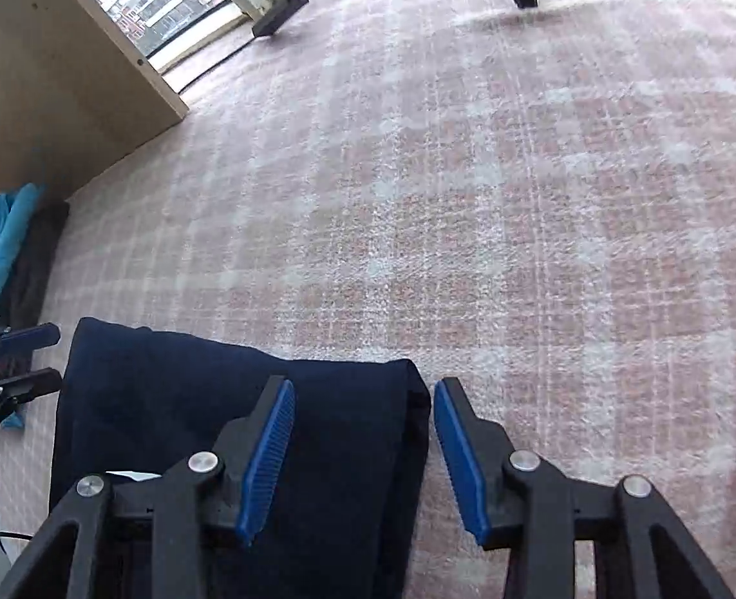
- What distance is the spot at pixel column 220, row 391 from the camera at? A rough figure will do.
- ~7 inches
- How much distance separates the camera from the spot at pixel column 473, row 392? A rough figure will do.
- ~5 inches
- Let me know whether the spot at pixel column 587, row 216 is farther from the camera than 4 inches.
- yes
